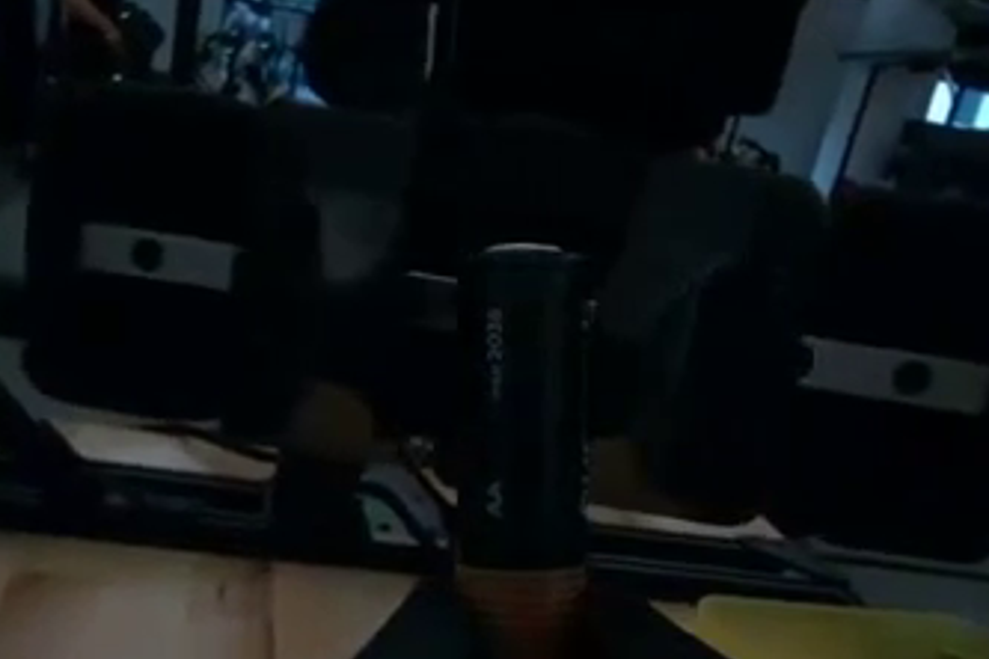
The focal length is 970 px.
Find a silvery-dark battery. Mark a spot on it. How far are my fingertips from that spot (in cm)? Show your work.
Where the fingertips would meet: pixel (513, 623), depth ~ 10.9 cm
Silvery-dark battery: pixel (524, 310), depth ~ 11.0 cm
Forward = object depth - fingertip depth = 11.0 - 10.9 = 0.1 cm
Right of the fingertips ~ 0.1 cm
Down from the fingertips ~ -3.5 cm
Total distance = sqrt(forward**2 + right**2 + down**2) = sqrt(0.1**2 + 0.1**2 + (-3.5)**2) = 3.5 cm
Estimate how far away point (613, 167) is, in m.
0.172
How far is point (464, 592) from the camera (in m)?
0.107
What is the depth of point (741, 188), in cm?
17.3
